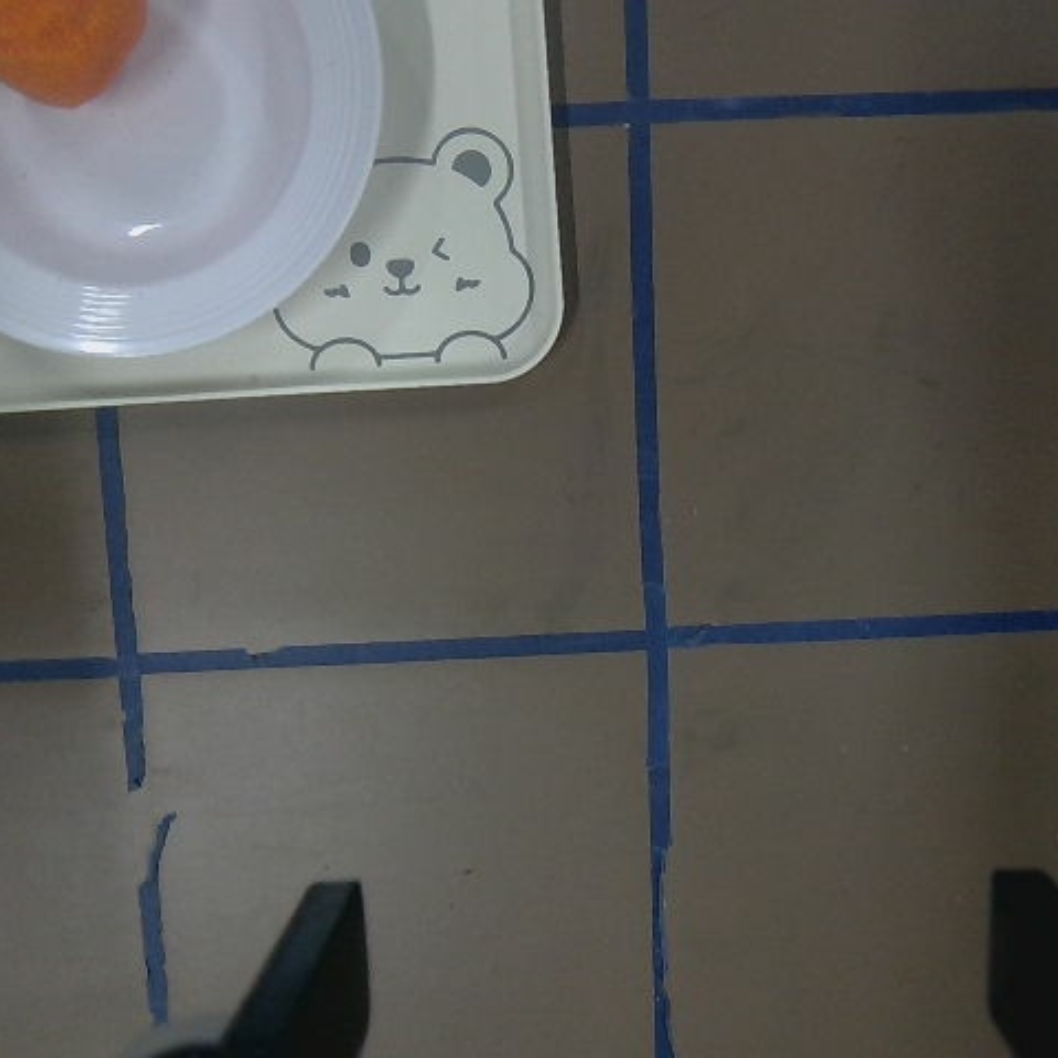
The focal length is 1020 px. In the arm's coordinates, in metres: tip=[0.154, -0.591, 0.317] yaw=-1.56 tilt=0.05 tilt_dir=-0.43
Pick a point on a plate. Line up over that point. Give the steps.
Plate: at (219, 245)
Going straight down, the gripper lands at: (610, 621)
Offset right in the image ≈ -0.168 m
Offset up in the image ≈ 0.171 m
Image right, in the arm's axes = (cos(yaw), sin(yaw)) = (cos(-1.56), sin(-1.56)) = (0.011, -1.000)
Image up, in the arm's axes = (-sin(yaw), cos(yaw)) = (1.000, 0.011)
Move = offset right · image right + offset up · image up = -0.168 · (0.011, -1.000) + 0.171 · (1.000, 0.011) = (0.169, 0.170) m
Goal = tip + move = (0.154, -0.591) + (0.169, 0.170) = (0.323, -0.421) m
Distance to move = √(0.169² + 0.170²) = 0.240 m
Lined up to begin with (within 0.02 m)? 0.240 ≥ 0.02, so no
